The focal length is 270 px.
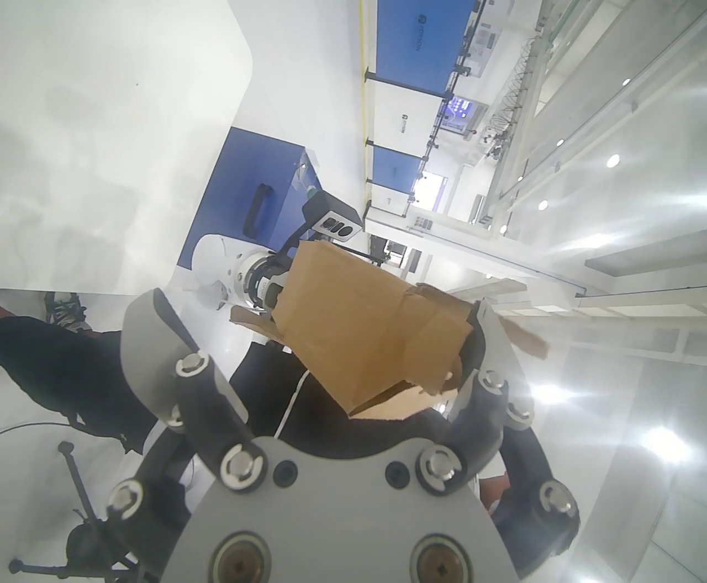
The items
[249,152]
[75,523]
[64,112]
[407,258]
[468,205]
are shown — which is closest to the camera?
[64,112]

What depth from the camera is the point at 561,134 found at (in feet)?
14.90

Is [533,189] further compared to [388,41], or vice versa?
[533,189]

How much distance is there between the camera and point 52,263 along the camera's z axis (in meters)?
0.35

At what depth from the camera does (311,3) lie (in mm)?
1822

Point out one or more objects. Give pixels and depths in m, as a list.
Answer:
- case (249, 187): 0.665 m
- carton (363, 330): 0.140 m

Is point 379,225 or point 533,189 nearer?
point 533,189

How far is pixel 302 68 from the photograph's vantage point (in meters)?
2.08

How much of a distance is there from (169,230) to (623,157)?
5807 millimetres

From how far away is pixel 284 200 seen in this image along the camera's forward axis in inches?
27.01

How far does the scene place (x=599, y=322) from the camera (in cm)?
487.8

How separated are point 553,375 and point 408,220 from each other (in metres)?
4.68

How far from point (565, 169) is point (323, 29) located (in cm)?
512.4

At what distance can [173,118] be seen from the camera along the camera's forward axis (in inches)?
18.27

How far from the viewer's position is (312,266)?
6.90 inches

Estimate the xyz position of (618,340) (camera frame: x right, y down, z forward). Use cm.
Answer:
(493.6, 87.7, 441.9)

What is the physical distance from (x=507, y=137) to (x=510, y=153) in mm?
341

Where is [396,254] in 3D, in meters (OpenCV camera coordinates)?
(1.534, -1.080, 7.556)
